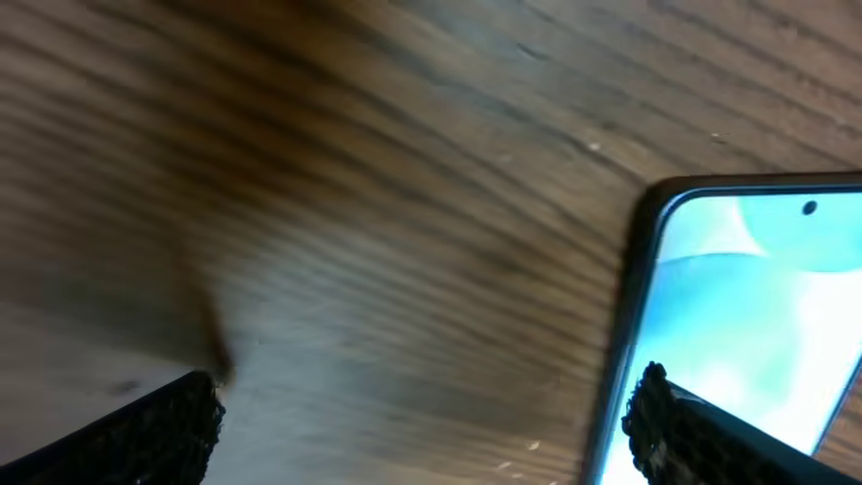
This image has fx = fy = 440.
claw alignment to the phone:
right by 8 cm, up by 1 cm
the phone approach depth from the jaw tips:
2 cm
